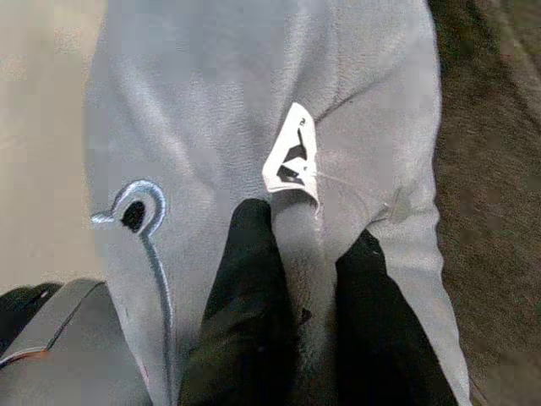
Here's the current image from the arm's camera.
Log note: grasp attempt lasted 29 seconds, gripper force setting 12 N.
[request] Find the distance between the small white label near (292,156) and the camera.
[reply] 88 millimetres
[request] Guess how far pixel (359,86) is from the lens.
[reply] 105 millimetres
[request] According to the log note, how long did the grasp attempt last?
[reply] 29 seconds
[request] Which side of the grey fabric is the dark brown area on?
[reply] The dark brown area is to the right of the grey fabric.
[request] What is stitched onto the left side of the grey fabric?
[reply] A pale, shiny curved outline with a small black patch inside its looped top.
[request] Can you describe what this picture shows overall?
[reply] Two dark gripper fingers reach up from the bottom of the view over a soft grey fabric item with a white tag and some embroidery. The item lies between a pale beige surface on the left and a dark brown area on the right. Part of a grey object with a dark edge shows in the lower left corner.
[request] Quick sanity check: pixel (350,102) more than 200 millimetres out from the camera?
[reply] No
